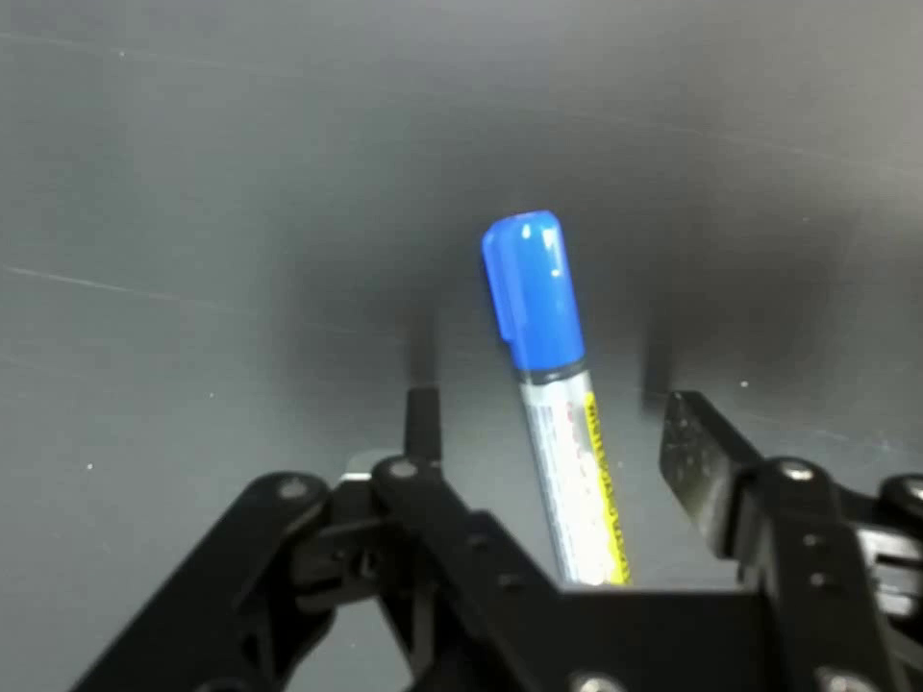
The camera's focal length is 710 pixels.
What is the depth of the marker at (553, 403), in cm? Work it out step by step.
Actual span ~ 1.7 cm
Endpoints: (525, 409), (593, 395)
Span in the image = sqrt((593 - 525)**2 + (409 - 395)**2) = 69 px
Distance = focal length * actual span / span in the image = 710 * 1.7 / 69 = 17.5 cm
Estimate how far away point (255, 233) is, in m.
0.183
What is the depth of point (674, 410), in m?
0.160
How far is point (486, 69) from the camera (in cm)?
16.9
